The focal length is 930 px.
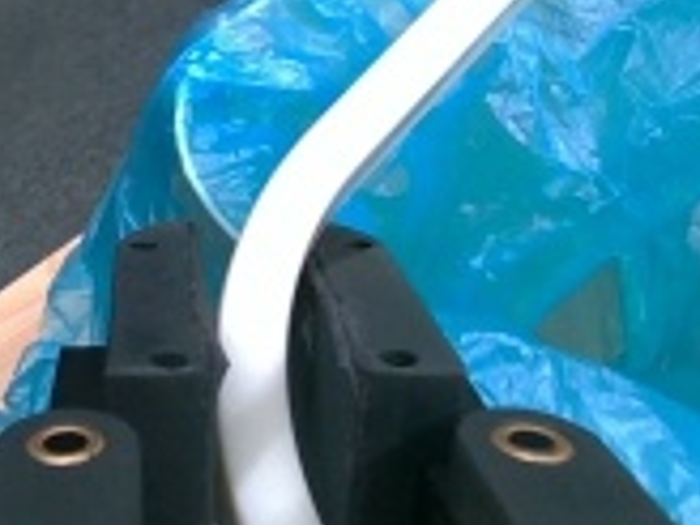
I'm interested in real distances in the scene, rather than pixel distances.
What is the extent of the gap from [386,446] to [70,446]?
2.6 cm

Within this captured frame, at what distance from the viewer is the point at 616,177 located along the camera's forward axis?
0.615 ft

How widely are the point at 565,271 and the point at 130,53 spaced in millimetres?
1398

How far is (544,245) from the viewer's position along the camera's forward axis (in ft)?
0.610

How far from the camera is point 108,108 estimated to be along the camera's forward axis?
140.1 cm

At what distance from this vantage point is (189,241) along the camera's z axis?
0.105m

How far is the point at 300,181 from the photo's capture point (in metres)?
0.100

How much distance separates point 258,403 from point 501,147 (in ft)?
0.333

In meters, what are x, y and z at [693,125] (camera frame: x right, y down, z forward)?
(0.063, -0.026, 0.190)

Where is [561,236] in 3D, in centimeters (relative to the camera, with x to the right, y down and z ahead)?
(3.8, -0.5, 18.6)

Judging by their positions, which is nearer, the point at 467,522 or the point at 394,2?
the point at 467,522

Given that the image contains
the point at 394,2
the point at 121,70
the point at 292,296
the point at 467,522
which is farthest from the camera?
the point at 121,70

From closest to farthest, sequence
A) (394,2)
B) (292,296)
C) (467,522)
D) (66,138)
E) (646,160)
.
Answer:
(467,522) → (292,296) → (394,2) → (646,160) → (66,138)

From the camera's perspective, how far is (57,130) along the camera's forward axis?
4.448ft

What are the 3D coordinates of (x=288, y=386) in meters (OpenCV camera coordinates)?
(-0.006, 0.012, 0.090)

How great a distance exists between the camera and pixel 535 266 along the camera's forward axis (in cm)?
18.8

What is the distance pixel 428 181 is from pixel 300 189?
78mm

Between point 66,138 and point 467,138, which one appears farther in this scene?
point 66,138

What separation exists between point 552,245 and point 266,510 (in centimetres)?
11.6

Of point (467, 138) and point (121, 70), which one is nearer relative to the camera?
point (467, 138)

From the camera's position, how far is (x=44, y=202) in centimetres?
127.1

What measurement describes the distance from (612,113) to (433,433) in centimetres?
12.0

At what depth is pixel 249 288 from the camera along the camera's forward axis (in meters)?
0.093
